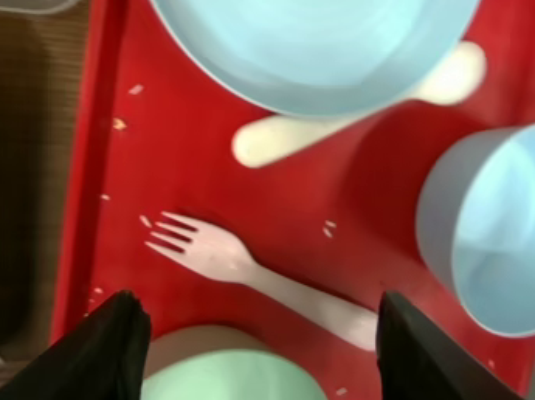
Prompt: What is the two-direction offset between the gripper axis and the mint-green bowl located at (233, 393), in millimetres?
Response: left: 15 millimetres, down: 164 millimetres

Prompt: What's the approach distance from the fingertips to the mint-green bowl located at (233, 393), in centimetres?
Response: about 10.8 centimetres

